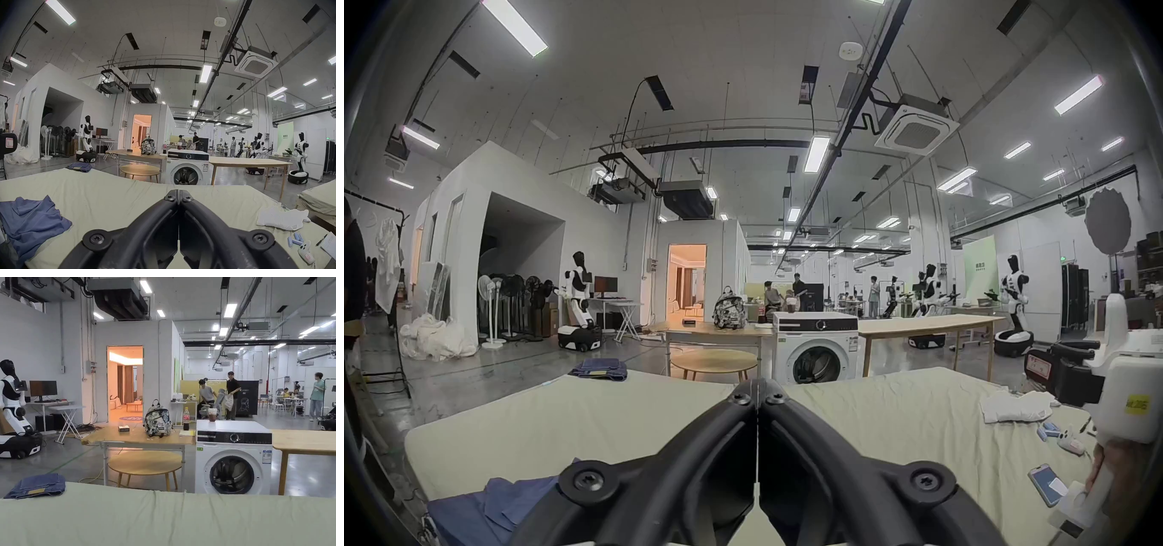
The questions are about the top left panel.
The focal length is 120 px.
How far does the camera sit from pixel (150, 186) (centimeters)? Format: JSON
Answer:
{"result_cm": 96.1}
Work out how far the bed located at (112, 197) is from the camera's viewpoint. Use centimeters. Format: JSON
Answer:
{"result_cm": 66.7}
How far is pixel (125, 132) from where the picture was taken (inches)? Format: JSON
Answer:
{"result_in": 268.4}
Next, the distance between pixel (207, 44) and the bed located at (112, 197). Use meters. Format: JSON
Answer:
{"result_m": 6.024}
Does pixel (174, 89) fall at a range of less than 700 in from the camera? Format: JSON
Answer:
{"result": true}
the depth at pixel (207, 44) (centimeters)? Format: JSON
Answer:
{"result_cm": 413.3}
